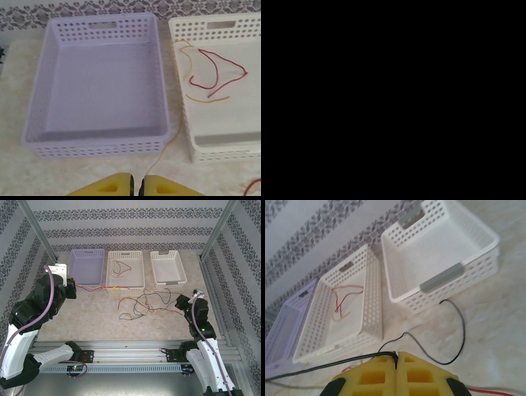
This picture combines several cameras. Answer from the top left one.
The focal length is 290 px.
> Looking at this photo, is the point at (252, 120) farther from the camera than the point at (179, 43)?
No.
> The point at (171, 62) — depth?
In this image, the depth of the point at (171, 62) is roughly 27.2 inches.
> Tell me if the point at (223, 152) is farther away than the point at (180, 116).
No.
